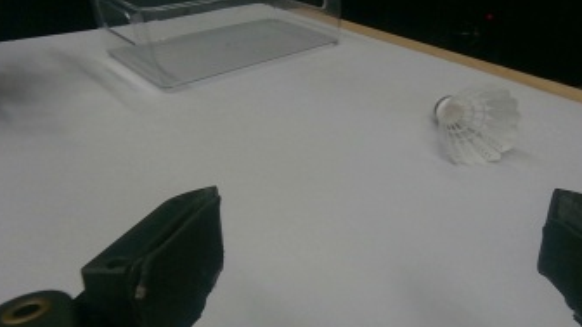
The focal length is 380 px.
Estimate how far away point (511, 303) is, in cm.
19.4
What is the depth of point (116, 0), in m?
0.349
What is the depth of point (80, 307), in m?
0.061
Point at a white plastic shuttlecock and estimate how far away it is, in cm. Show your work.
Location: (477, 113)
Opposite edges: (441, 131), (518, 118)
Span in the image = √((518 − 441)² + (131 − 118)²) = 78 px
Real span ≈ 6.1 cm
Depth = focal length × real span / span in the image = 380 × 6.1 / 78 = 29.7 cm
